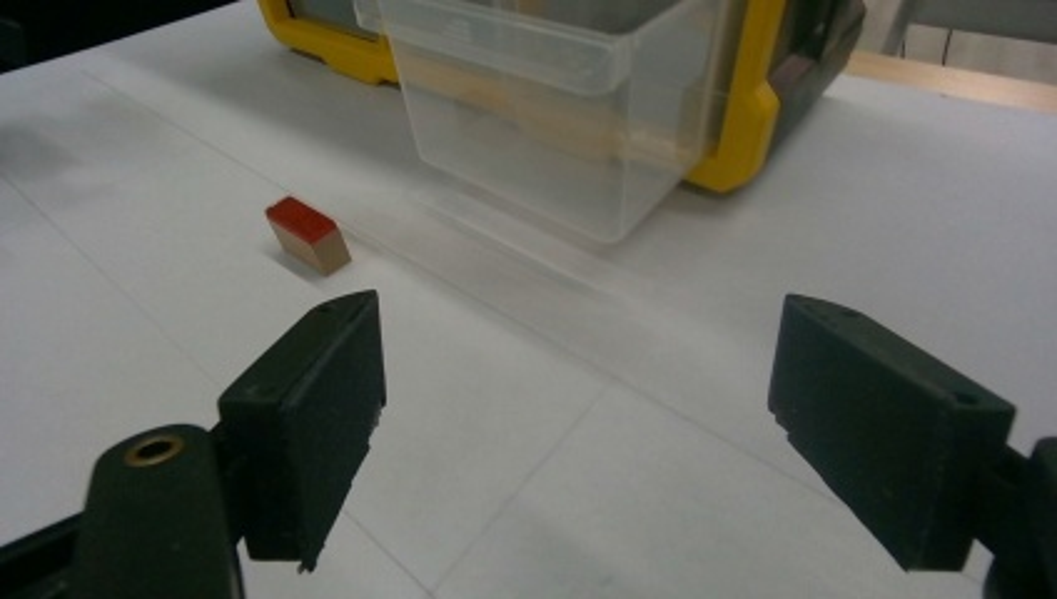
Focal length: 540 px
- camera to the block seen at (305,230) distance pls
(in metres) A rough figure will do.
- ~0.23 m
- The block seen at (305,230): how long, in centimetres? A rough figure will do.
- ~4 cm
